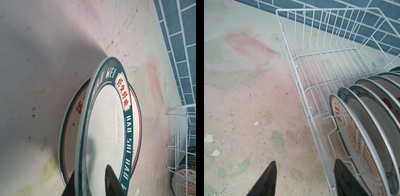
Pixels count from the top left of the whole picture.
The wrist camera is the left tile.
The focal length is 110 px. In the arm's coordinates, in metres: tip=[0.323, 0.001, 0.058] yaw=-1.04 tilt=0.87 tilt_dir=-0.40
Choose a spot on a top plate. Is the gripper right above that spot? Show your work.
Top plate: at (102, 129)
Where the gripper would land: (62, 154)
Error right in the picture ≈ 0.045 m
Error up in the picture ≈ 0.023 m
Picture right, in the arm's axes = (cos(yaw), sin(yaw)) = (cos(-1.04), sin(-1.04)) = (0.506, -0.862)
Picture up, in the arm's axes = (-sin(yaw), cos(yaw)) = (0.862, 0.506)
Move = error right × picture right + error up × picture up = 0.045 × (0.506, -0.862) + 0.023 × (0.862, 0.506) = (0.043, -0.027) m
Goal = tip + move = (0.323, 0.001) + (0.043, -0.027) = (0.366, -0.026) m
Length of the move = √(0.043² + (-0.027)²) = 0.051 m
Lined up (within 0.02 m)? 0.051 ≥ 0.02, so no
